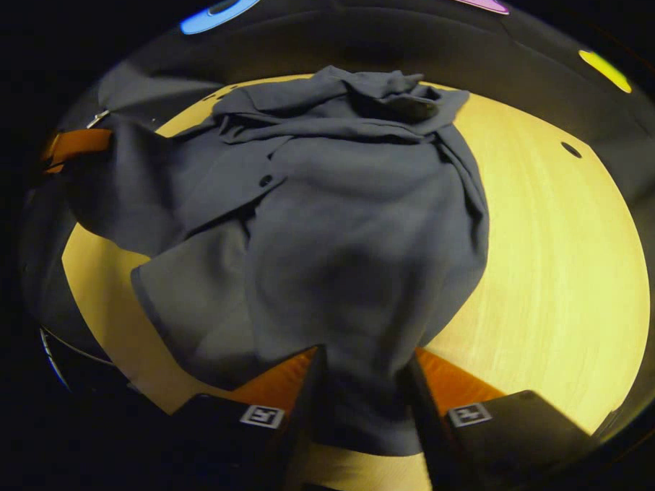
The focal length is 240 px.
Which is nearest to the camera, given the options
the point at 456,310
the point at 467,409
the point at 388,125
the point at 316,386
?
the point at 467,409

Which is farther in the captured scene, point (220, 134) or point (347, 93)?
point (220, 134)

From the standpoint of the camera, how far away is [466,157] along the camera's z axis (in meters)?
0.194

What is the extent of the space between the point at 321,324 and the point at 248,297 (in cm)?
5.5

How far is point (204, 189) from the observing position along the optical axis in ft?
0.710

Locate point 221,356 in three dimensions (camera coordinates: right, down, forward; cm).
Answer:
(-7.5, 8.3, 13.0)

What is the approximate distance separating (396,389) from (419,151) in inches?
9.51

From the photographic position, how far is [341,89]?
21.9cm

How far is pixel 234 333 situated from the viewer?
140mm

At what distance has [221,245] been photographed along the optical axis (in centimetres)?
17.2

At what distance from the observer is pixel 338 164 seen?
0.211 meters

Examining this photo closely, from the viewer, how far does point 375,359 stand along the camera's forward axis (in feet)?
0.398

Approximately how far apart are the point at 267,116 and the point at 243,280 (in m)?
0.242

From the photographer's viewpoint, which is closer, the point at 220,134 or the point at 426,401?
the point at 426,401

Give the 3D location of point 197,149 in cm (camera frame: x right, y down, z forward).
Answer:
(-19.6, -15.9, 27.8)

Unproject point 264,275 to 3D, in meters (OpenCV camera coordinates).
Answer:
(-0.045, 0.023, 0.159)

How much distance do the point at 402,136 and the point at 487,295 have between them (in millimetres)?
193

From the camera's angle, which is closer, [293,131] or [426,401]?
[426,401]

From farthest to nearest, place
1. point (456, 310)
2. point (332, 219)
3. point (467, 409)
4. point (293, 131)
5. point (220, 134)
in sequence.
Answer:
point (220, 134) → point (293, 131) → point (332, 219) → point (456, 310) → point (467, 409)

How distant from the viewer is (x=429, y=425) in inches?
2.16

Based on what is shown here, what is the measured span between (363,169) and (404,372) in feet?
0.622

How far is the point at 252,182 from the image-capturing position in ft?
0.677
